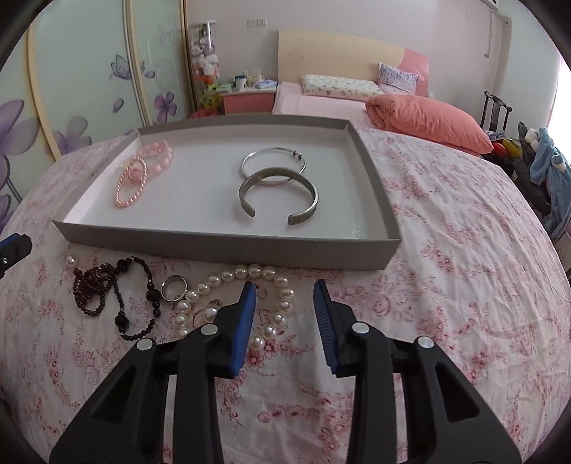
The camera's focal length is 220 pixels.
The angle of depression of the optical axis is 49°.
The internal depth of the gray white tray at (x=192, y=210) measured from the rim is 32 millimeters.
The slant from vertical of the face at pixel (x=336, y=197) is 90°.
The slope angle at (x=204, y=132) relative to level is 50°.
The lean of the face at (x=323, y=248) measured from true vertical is 3°.
